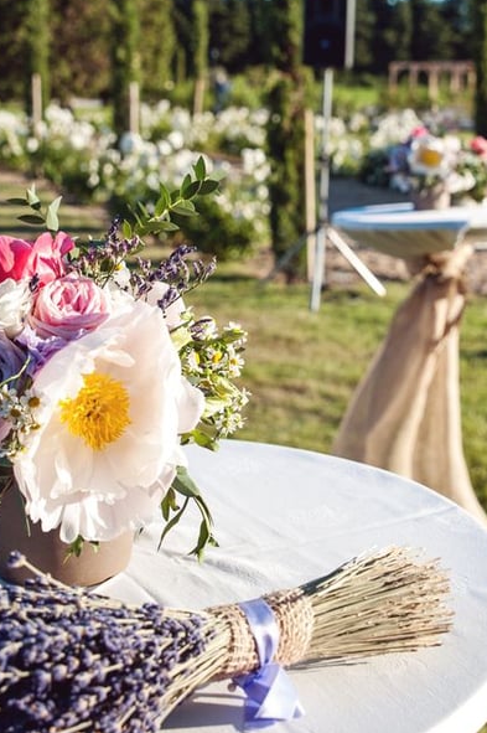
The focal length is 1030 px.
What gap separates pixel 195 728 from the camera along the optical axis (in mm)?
1161

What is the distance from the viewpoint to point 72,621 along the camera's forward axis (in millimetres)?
1070

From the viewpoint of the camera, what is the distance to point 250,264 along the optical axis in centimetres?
992

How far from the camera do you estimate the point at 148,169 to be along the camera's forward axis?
11.5 metres

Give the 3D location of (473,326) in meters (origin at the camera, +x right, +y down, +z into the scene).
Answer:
(1.71, -0.30, 7.61)

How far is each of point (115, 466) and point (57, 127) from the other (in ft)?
51.5

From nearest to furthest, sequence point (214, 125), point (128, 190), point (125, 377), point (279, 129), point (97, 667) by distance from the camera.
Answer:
point (97, 667)
point (125, 377)
point (279, 129)
point (128, 190)
point (214, 125)

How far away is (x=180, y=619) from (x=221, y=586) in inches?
12.5

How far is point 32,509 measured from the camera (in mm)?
1192

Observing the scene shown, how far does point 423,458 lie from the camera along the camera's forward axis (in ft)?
11.8

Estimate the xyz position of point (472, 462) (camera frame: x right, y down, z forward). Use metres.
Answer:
(1.07, 0.44, 4.86)

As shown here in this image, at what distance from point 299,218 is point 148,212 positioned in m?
8.15

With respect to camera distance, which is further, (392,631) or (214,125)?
(214,125)

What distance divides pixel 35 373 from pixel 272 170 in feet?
27.6

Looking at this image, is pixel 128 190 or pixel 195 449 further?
pixel 128 190

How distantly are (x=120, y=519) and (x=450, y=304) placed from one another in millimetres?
2510

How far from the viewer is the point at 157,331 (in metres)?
1.21

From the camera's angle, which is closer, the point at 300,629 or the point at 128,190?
the point at 300,629

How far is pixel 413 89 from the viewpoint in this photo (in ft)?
90.1

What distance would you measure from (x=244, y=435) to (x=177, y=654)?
397 centimetres

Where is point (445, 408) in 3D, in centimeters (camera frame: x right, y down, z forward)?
(70, 14, 358)

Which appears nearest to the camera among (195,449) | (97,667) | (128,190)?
(97,667)

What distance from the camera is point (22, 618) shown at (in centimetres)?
105
